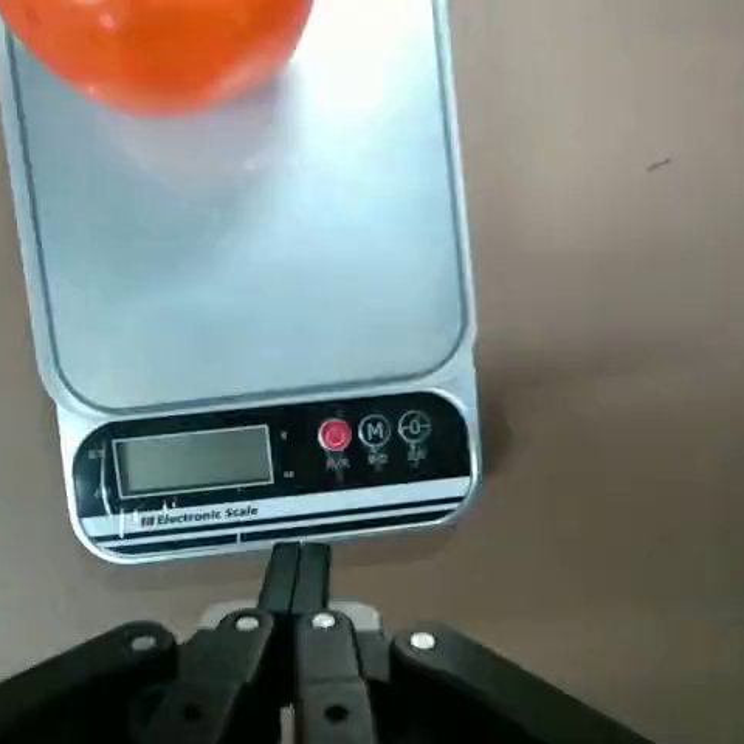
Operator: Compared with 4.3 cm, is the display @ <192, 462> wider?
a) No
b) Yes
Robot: a
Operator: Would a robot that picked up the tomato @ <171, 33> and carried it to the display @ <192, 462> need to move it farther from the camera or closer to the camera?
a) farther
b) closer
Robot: a
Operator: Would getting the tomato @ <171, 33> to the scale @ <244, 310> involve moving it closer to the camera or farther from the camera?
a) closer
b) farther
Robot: b
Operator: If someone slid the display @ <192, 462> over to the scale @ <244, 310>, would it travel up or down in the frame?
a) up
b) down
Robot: a
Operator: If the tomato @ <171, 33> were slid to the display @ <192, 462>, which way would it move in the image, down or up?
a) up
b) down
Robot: b
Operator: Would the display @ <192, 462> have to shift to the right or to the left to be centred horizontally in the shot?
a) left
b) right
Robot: b
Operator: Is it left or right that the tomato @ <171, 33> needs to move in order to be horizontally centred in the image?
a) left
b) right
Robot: b
